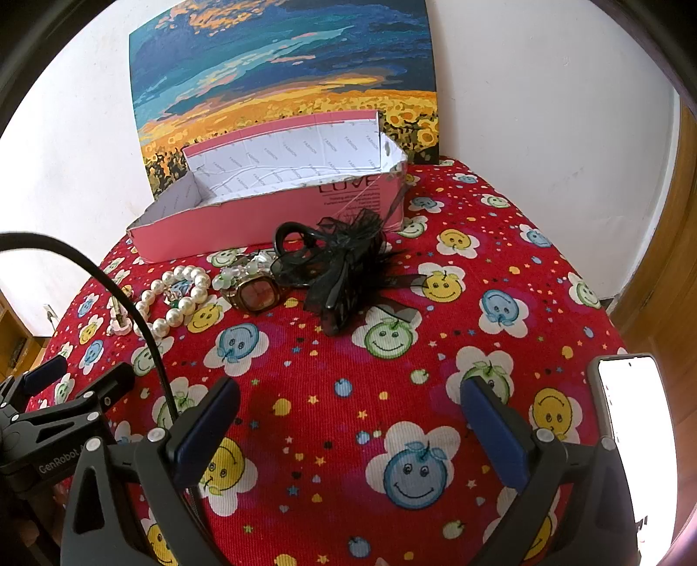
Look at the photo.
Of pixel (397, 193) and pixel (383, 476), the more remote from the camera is pixel (397, 193).
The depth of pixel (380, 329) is 0.147 m.
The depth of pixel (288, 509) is 0.082 m.
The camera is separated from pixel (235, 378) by 0.131 m.
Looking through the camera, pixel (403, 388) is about 0.120 m away.
